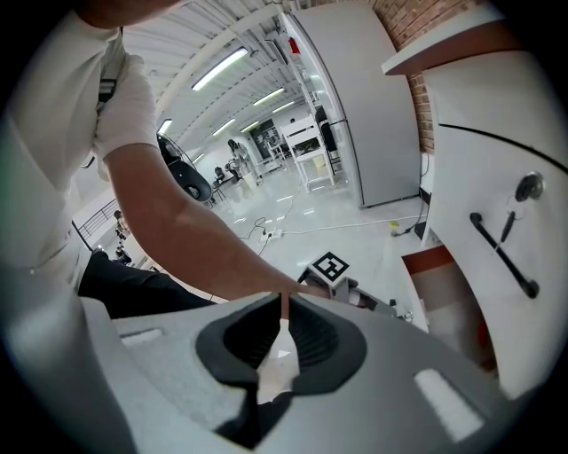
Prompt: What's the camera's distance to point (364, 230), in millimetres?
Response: 905 mm.

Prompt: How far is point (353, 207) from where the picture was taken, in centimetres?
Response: 114.9 cm.

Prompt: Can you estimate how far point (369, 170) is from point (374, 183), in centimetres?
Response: 11.4 cm.

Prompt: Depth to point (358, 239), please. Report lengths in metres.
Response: 0.869 m.

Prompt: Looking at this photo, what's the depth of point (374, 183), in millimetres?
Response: 913 mm.

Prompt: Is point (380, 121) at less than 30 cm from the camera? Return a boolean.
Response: False

